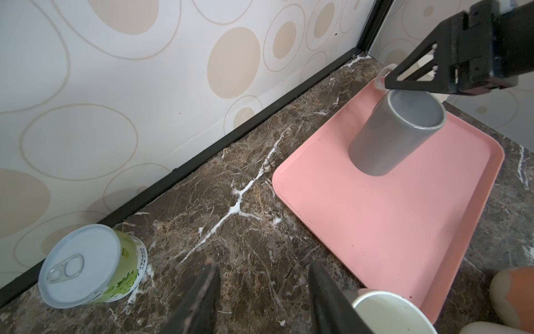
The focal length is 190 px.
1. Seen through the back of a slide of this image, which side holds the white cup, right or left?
Left.
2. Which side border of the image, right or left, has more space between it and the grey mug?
Left.
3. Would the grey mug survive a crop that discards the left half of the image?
Yes.
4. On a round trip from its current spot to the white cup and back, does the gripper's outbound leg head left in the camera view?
No.
